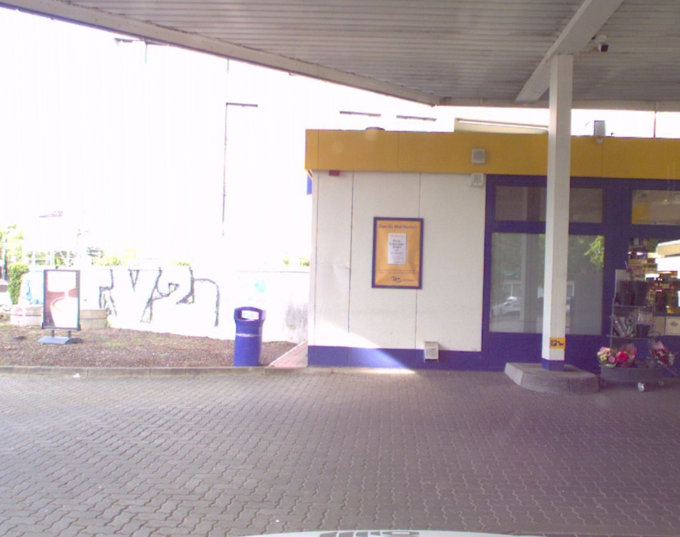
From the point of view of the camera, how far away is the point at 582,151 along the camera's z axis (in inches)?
360

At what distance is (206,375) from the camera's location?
938 cm

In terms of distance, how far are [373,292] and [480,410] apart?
301 cm

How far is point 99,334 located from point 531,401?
1209 cm

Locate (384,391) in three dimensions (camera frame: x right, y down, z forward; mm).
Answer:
(575, 1542, 7842)

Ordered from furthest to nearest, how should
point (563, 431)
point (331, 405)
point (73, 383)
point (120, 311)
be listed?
point (120, 311)
point (73, 383)
point (331, 405)
point (563, 431)

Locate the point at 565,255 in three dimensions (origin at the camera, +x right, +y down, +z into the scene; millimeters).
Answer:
(3402, -184, 9272)

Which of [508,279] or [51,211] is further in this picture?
[51,211]

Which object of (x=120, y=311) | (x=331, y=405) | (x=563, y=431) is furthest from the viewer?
(x=120, y=311)

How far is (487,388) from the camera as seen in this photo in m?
7.85

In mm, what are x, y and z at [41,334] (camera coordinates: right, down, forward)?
(-7452, 1642, 15819)

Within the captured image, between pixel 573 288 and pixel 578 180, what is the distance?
1591mm

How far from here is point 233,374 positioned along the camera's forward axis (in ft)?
30.8

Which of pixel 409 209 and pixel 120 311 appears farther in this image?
pixel 120 311

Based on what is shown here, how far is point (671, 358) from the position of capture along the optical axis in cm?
906

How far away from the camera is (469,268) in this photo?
30.4 feet

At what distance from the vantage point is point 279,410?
6.95 m

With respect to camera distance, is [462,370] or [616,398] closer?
[616,398]

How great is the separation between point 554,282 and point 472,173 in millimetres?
2071

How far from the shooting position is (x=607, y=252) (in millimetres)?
9177

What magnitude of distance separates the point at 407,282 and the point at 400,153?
1897 millimetres

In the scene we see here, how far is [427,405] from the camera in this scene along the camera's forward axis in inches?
280

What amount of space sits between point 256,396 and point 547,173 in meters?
5.03
